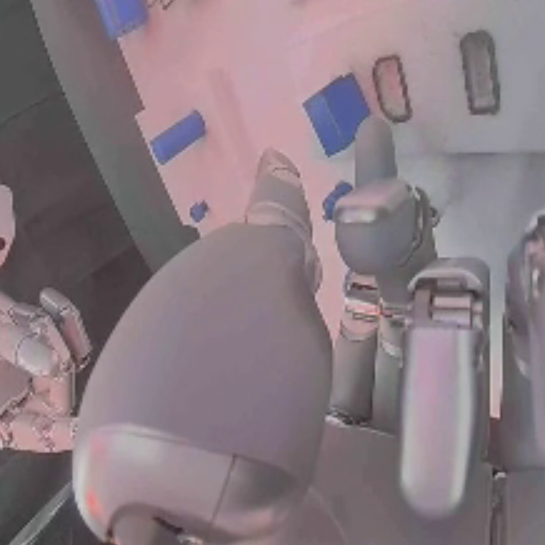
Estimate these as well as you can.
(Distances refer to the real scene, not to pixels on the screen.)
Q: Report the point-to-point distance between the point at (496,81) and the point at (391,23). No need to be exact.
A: roughly 4 cm
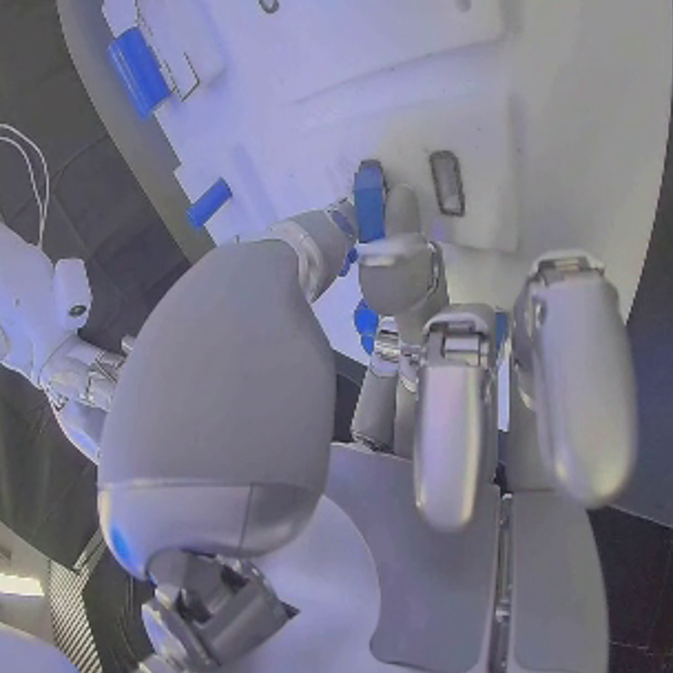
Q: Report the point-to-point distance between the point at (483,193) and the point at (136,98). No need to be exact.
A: roughly 27 cm
